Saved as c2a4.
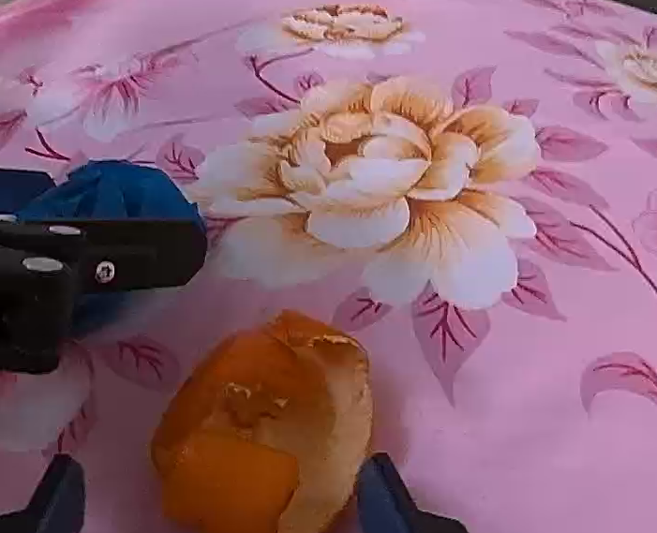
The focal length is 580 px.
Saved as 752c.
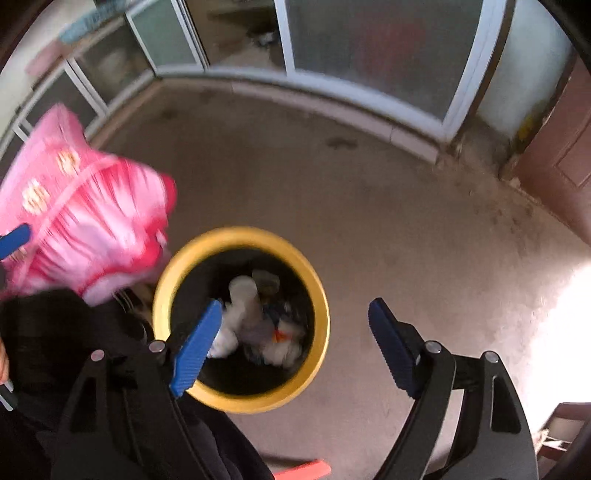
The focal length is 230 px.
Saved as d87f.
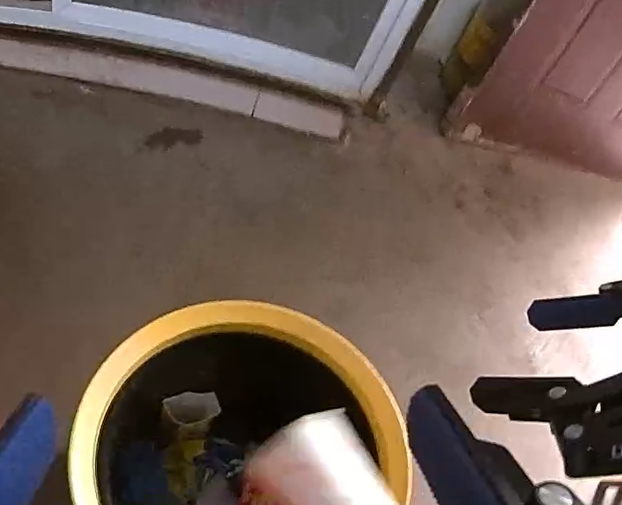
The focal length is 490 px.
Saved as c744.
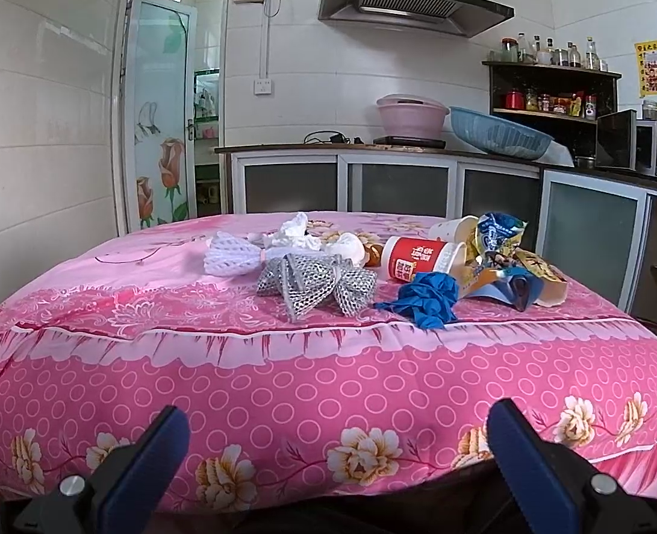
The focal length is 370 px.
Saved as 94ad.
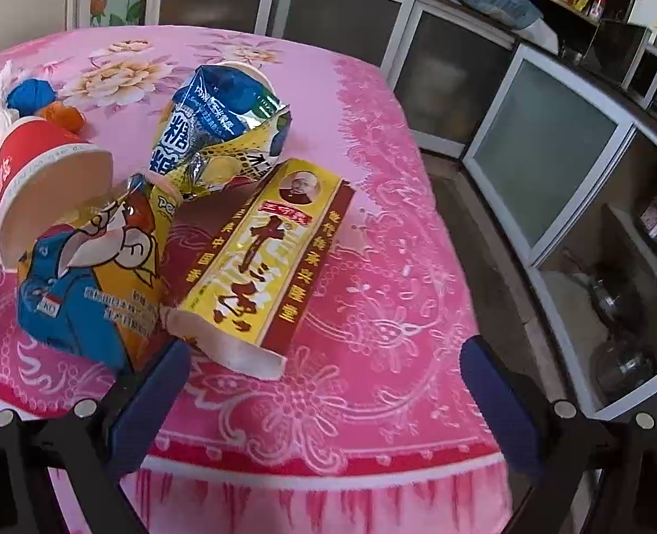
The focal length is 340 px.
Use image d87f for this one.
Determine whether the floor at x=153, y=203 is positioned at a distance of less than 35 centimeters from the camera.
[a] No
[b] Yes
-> [a]
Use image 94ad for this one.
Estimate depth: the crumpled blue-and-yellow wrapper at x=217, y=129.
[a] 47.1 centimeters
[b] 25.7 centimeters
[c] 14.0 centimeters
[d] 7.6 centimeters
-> [c]
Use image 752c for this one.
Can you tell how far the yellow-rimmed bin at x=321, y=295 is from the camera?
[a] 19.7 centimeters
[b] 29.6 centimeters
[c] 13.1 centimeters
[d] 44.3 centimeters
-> [b]
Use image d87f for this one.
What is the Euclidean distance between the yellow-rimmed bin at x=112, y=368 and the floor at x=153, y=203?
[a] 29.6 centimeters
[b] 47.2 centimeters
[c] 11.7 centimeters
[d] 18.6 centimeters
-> [b]
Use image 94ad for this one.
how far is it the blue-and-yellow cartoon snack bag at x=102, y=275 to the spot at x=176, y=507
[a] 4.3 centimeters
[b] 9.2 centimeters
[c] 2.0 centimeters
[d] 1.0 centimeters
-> [b]
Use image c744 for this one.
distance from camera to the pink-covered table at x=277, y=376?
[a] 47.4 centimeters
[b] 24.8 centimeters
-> [b]
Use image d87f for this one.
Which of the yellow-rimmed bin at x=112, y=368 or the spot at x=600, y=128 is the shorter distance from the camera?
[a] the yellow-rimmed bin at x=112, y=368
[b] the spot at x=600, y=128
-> [a]
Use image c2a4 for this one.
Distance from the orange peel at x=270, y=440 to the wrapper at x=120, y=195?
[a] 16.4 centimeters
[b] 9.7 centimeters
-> [b]
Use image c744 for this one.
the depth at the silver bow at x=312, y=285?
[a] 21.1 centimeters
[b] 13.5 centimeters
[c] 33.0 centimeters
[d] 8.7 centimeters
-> [c]
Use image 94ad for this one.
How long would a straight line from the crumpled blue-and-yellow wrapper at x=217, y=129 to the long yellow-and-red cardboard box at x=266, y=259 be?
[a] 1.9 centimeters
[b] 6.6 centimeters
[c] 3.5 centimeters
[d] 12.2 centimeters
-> [b]
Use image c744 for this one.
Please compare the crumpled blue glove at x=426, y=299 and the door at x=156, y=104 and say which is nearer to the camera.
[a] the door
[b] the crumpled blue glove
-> [b]
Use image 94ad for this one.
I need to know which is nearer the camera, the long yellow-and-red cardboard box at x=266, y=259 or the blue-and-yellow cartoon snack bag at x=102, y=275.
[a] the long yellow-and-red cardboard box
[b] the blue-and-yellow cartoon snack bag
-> [b]
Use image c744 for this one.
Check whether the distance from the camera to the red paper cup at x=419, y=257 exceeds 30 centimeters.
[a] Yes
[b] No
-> [a]
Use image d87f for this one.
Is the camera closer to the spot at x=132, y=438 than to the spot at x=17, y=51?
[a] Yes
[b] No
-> [a]
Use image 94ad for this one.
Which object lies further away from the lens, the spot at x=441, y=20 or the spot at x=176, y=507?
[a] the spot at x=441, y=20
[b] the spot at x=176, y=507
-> [a]
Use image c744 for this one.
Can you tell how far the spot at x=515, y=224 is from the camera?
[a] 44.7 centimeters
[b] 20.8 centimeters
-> [a]
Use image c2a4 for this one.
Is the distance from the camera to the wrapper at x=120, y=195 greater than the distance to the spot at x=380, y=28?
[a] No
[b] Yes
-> [a]
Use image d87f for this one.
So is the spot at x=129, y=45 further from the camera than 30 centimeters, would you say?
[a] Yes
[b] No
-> [a]
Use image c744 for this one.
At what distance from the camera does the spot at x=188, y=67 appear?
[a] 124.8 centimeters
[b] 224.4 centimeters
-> [b]
